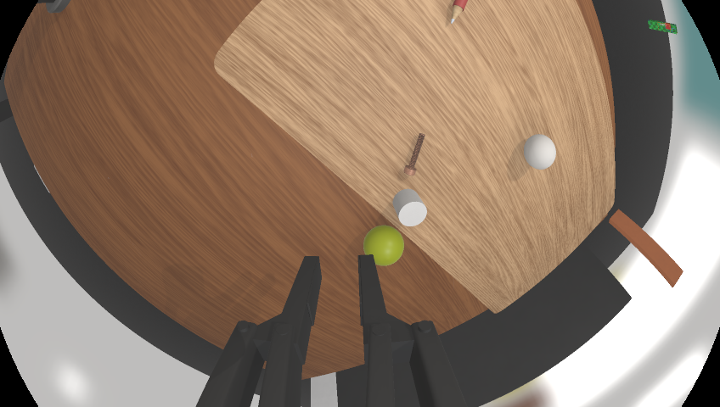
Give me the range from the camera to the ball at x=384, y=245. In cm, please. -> 22.3 cm
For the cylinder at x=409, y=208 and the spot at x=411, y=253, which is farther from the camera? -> the spot at x=411, y=253
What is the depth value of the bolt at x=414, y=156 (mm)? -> 211 mm
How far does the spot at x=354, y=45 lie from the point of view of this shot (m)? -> 0.163 m
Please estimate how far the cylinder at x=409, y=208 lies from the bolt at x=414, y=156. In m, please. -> 0.048 m
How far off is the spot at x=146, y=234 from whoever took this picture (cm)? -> 23.1 cm
